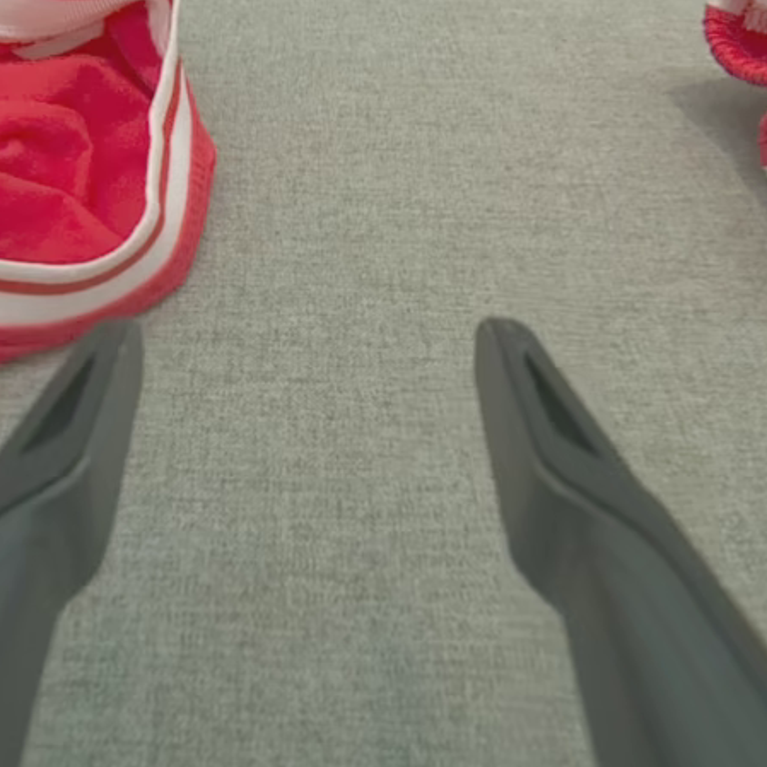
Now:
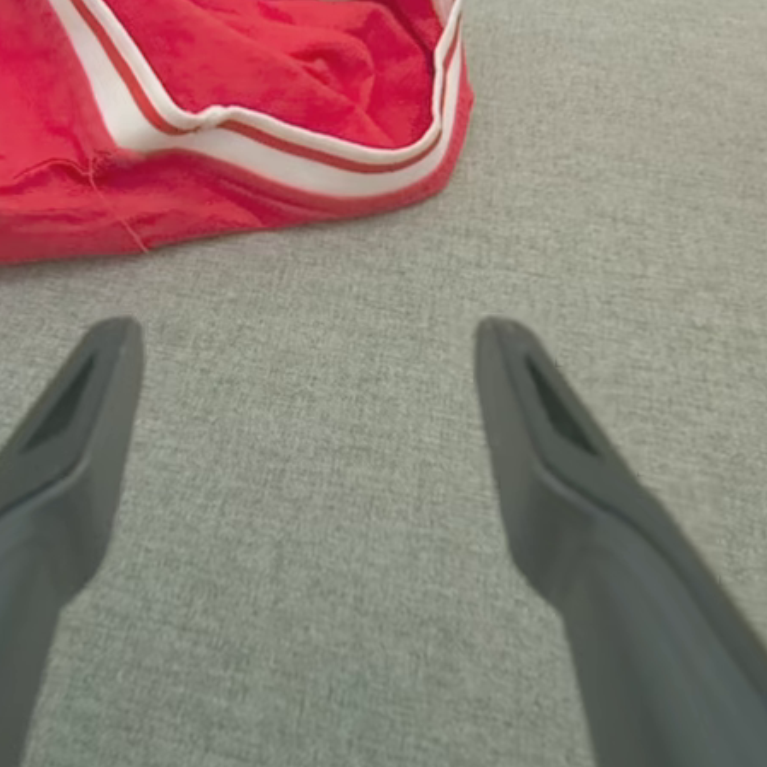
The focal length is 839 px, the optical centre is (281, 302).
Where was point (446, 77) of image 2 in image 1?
[170, 144]
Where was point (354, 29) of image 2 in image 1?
[59, 95]
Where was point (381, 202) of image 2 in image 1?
[101, 317]
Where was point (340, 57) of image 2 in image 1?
[42, 134]
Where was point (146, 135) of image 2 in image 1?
out of view
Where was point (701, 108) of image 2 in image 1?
[484, 126]
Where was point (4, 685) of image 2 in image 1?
on the gripper
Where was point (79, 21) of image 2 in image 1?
out of view
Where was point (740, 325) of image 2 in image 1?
hidden
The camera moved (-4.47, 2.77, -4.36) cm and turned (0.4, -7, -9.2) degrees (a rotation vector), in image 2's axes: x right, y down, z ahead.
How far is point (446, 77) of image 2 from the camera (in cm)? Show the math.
In image 1: (170, 144)
Lens distortion: small
Without the rotation = (170, 144) rotated by (-0.4, 7, 9.2) degrees = (299, 144)
Disparity in x = 299 - 446 = -147 px
Pixels from centre = 299 - 281 = 18 px
Depth = (focal length * move right - pixels from centre * move ahead) / disparity = (839 * (-4.47) - 18 * (-4.36)) / (-147) = (-3750.33 - (-78.48)) / (-147) = -3671.85 / (-147) = 25.0 cm
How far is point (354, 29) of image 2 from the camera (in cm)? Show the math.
In image 1: (59, 95)
Lens distortion: small
Without the rotation = (59, 95) rotated by (-0.4, 7, 9.2) degrees = (200, 82)
Disparity in x = 200 - 354 = -154 px
Pixels from centre = 200 - 281 = -81 px
Depth = (focal length * move right - pixels from centre * move ahead) / disparity = (839 * (-4.47) - (-81) * (-4.36)) / (-154) = (-3750.33 - 353.16) / (-154) = -4103.49 / (-154) = 26.6 cm
